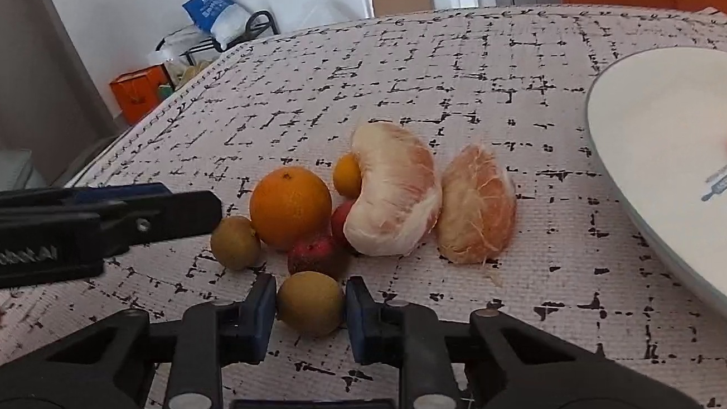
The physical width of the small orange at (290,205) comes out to 4 centimeters.
